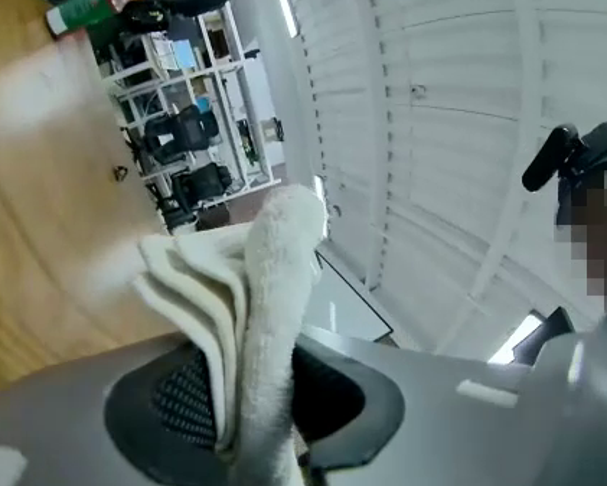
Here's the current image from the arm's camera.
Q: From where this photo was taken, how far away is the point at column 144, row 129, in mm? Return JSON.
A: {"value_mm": 1717}
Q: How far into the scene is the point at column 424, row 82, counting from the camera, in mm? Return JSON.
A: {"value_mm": 1682}
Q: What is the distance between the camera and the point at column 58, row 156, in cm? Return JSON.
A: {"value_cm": 13.7}
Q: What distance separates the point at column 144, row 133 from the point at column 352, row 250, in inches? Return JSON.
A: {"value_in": 153.7}
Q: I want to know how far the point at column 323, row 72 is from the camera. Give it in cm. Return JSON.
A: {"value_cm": 274.7}
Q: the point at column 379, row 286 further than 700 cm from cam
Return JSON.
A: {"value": false}
